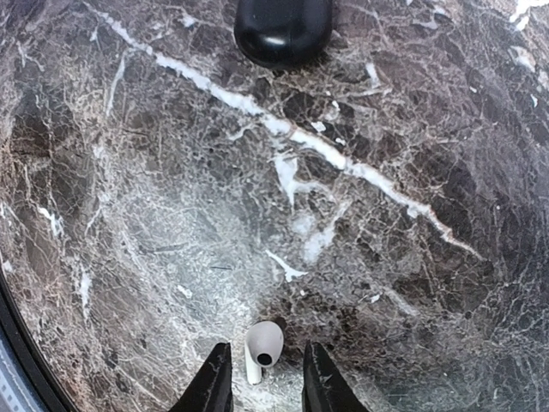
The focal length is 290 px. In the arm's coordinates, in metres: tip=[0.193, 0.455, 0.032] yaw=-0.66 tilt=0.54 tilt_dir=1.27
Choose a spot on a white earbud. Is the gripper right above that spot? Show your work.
White earbud: at (263, 342)
Spot straight below the gripper: (269, 351)
Error right in the picture ≈ -0.002 m
Error up in the picture ≈ 0.003 m
Picture right, in the arm's axes = (cos(yaw), sin(yaw)) = (cos(-0.66), sin(-0.66)) = (0.790, -0.613)
Picture up, in the arm's axes = (-sin(yaw), cos(yaw)) = (0.613, 0.790)
Move = error right × picture right + error up × picture up = -0.002 × (0.790, -0.613) + 0.003 × (0.613, 0.790) = (0.000, 0.004) m
Goal = tip + move = (0.193, 0.455) + (0.000, 0.004) = (0.193, 0.459) m
Distance to move = √(0.000² + 0.004²) = 0.004 m
Lined up (within 0.02 m)? 0.004 < 0.02, so yes
